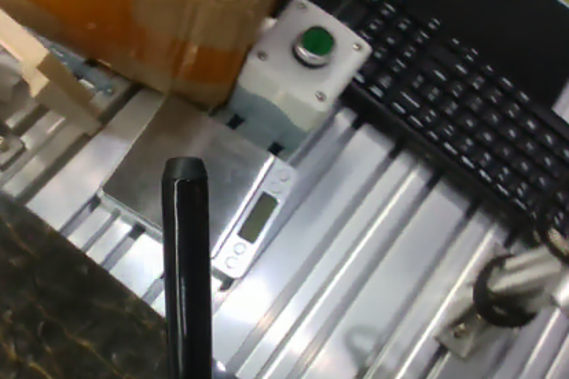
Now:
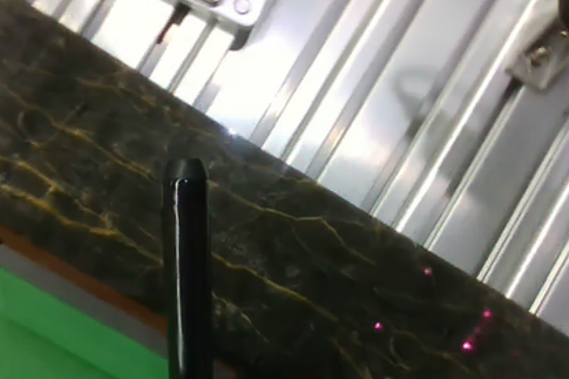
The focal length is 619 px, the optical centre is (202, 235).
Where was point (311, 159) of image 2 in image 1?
out of view
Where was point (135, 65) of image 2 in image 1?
[141, 295]
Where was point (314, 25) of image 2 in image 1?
[285, 282]
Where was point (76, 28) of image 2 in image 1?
[99, 260]
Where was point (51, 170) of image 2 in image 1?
[57, 373]
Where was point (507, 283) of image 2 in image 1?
out of view
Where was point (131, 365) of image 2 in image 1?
out of view
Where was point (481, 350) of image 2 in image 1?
out of view
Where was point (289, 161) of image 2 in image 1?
out of view
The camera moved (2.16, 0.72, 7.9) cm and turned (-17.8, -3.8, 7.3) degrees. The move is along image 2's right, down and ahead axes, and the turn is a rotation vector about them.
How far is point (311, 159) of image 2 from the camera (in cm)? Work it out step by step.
Same point in image 1: out of view, so can't triangulate
Depth by eye ~ 37.5 cm
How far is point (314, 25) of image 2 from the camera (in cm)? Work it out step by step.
Same point in image 1: (285, 282)
Lens distortion: small
Corrected for the turn = (285, 282) rotated by (17.8, 3.8, -7.3) degrees = (323, 72)
Disparity in y = 72 - 25 = 47 px
Pixels from centre = 72 - 235 = -163 px
Depth = (focal length * move down - pixels from centre * move ahead) / disparity = (619 * 0.72 - (-163) * 7.9) / 47 = (445.68 - (-1287.7)) / 47 = 1733.38 / 47 = 36.9 cm
